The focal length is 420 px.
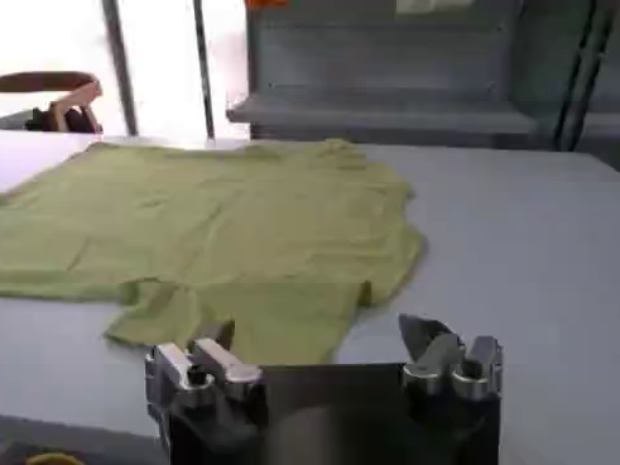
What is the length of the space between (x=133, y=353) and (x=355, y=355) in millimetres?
152

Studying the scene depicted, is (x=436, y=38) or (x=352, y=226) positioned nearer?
(x=352, y=226)

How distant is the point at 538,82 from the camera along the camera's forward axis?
1217 mm

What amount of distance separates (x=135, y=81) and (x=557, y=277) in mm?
2034

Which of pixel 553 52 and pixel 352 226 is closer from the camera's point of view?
pixel 352 226

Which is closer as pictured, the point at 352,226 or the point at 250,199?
the point at 352,226

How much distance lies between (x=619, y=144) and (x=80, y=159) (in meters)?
1.56

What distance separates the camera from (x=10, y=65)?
2.05 m

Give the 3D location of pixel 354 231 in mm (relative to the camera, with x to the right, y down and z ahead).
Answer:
(46, 0, 438)

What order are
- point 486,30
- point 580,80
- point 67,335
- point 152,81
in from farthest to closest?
point 152,81 > point 486,30 > point 580,80 > point 67,335

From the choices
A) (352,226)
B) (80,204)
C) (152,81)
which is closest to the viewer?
(352,226)

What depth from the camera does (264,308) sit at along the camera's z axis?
322mm

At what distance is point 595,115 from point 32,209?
1365 millimetres

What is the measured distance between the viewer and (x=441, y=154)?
0.68 meters

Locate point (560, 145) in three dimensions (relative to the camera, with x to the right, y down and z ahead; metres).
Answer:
(0.659, -0.227, 1.098)

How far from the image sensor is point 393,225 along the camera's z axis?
17.77 inches

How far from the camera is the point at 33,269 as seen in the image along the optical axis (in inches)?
14.49

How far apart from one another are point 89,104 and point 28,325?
169.8cm

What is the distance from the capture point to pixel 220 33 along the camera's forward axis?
1758 mm

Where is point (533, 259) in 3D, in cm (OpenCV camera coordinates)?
(21.2, 2.6, 39.3)

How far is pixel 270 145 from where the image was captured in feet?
2.40

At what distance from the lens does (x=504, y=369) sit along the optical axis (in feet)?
0.89

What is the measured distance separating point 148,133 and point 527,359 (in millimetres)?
2090
